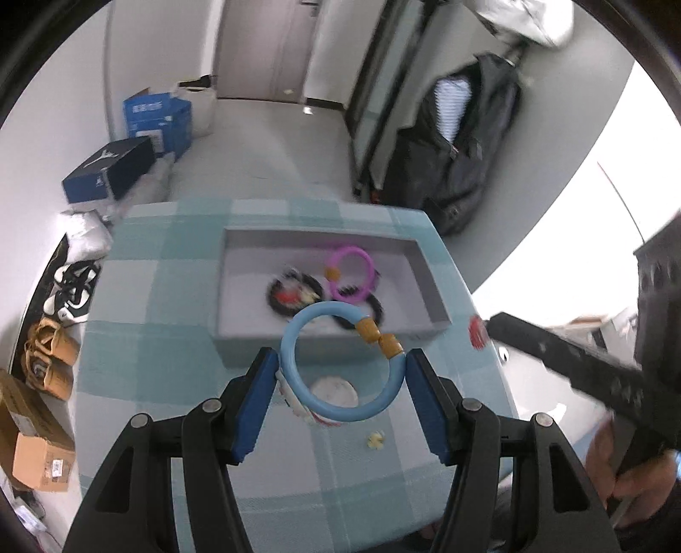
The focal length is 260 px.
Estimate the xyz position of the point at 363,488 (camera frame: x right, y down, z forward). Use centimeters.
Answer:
(1.8, 15.7, 16.4)

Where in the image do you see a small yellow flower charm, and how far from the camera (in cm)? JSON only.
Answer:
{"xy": [375, 440], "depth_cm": 18.6}

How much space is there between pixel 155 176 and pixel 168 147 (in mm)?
315

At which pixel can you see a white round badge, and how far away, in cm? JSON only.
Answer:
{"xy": [334, 391], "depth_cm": 20.5}

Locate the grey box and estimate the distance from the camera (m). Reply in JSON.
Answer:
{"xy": [323, 335], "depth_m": 0.166}

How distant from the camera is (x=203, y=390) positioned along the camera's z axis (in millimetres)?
177

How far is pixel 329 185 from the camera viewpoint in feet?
3.762

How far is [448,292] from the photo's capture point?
0.305 meters

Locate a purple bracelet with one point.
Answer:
[352, 275]

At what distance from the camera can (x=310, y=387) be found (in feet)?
0.667

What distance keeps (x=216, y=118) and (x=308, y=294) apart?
184.9cm

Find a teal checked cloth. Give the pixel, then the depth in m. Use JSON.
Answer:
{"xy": [170, 383], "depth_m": 0.170}

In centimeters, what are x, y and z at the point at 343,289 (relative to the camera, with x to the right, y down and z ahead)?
(0.3, 0.0, 26.0)

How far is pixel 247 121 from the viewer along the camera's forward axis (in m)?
1.425

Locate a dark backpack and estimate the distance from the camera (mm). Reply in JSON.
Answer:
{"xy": [460, 141], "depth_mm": 390}

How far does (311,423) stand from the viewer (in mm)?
187

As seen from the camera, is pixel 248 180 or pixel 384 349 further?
pixel 248 180

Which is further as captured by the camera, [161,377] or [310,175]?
[310,175]

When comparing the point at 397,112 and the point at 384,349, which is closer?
the point at 384,349

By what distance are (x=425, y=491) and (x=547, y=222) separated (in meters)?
0.442

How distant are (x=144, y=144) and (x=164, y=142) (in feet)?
0.866

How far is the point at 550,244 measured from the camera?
38.8cm

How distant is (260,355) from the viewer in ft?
0.343
